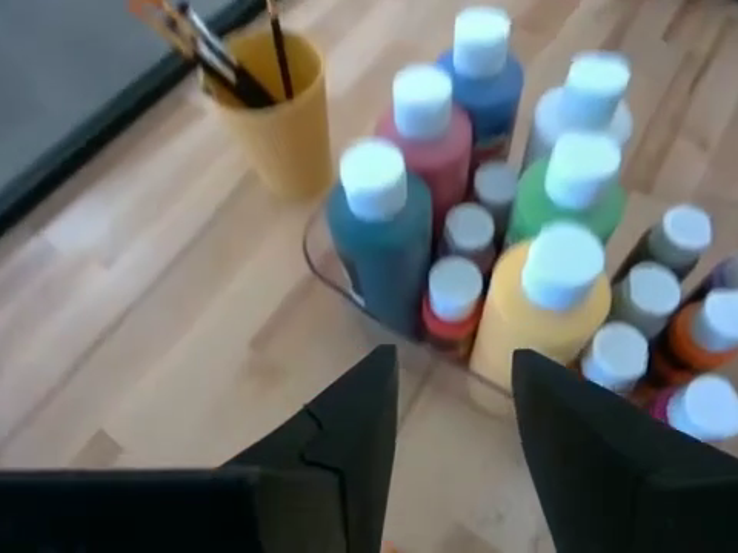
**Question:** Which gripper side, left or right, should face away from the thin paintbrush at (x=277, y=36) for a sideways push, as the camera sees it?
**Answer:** right

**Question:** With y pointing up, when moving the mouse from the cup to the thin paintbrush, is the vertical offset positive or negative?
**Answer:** positive

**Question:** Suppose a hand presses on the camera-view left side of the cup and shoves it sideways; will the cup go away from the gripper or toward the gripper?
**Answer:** toward the gripper

